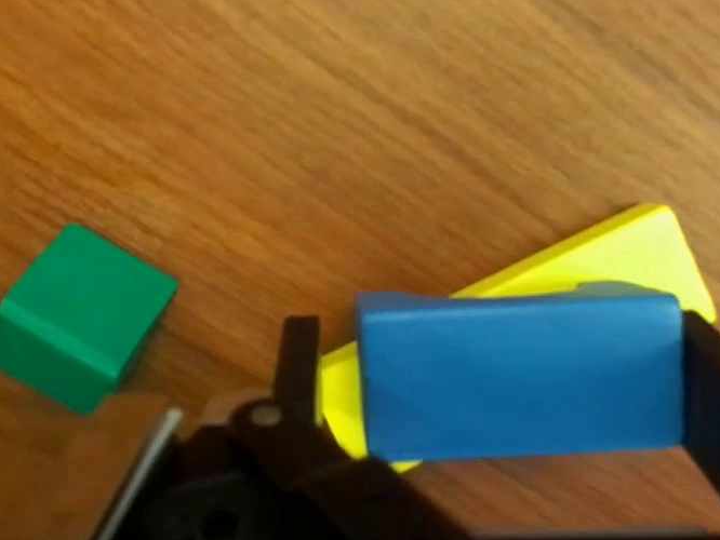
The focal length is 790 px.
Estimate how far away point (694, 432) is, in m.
0.149
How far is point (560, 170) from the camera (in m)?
0.193
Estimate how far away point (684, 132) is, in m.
0.193
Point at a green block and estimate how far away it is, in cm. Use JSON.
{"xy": [85, 301], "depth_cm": 17.6}
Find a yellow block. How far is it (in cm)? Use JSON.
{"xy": [634, 247], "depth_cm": 17.9}
